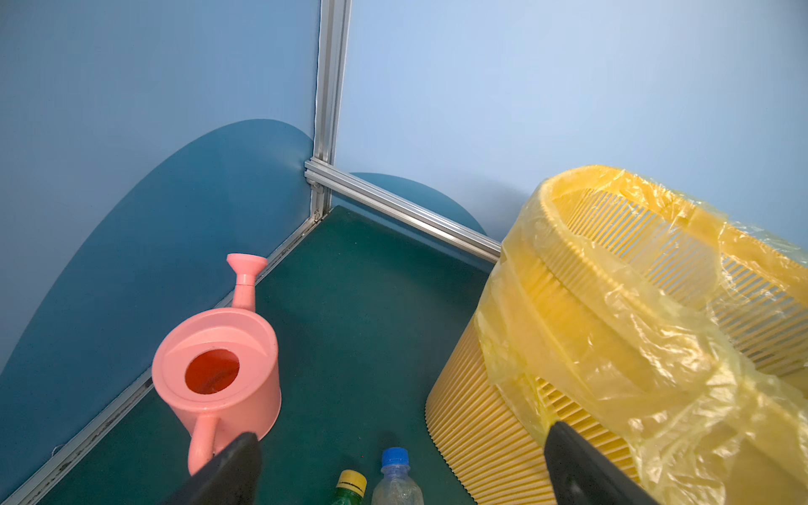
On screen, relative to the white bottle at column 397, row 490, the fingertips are higher.
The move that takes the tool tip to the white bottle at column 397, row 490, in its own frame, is 0.1 in to the right, 8.8 in down and 4.1 in forward.
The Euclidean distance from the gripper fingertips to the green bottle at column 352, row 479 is 9.9 in.
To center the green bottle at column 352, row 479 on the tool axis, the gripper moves 1.8 in to the left and 8.7 in down.
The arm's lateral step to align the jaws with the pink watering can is 6.4 in to the left.
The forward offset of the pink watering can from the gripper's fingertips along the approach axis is 5.3 in.
